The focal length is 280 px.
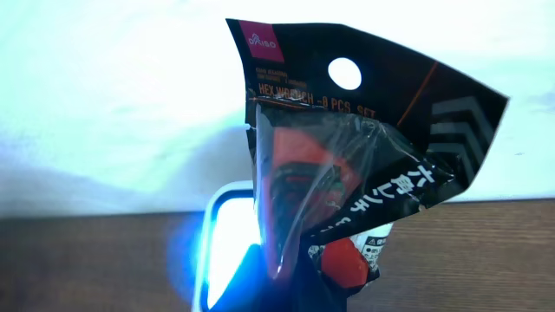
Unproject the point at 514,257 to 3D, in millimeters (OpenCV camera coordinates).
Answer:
(168, 72, 196)

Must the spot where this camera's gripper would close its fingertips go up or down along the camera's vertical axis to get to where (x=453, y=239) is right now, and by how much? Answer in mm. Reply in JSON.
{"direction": "down", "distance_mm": 31}

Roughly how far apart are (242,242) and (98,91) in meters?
0.149

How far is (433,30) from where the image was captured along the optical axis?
137 millimetres

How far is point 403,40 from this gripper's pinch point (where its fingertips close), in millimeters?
123

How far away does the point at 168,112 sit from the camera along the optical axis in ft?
0.682

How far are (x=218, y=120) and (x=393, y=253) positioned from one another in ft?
0.562

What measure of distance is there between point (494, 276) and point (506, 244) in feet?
0.090

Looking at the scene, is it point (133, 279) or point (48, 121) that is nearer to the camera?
point (48, 121)

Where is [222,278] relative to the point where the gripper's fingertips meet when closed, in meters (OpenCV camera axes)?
(-0.033, 0.043, 0.082)

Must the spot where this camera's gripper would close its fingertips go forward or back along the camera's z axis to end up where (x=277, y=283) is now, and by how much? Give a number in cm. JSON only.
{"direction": "back", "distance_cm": 2.5}

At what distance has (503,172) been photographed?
0.689ft

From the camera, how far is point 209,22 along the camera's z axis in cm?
15.0

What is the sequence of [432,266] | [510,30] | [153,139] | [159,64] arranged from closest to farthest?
[510,30] → [159,64] → [432,266] → [153,139]

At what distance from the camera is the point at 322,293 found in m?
0.062

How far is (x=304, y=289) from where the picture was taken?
0.064 metres

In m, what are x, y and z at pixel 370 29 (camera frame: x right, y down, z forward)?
(0.048, -0.063, 0.140)

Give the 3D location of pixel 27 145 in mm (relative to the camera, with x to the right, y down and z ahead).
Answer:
(-244, -10, 274)

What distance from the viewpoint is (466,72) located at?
151 mm

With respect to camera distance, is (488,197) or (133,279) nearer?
(488,197)

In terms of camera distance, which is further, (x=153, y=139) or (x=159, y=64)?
(x=153, y=139)

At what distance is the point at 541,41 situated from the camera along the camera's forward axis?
13.4 cm

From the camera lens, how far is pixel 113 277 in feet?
0.976

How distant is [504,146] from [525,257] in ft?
0.260

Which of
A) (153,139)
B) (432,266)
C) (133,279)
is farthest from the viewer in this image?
(133,279)

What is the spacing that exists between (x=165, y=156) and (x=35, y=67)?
0.358 ft

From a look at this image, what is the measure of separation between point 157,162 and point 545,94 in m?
0.284
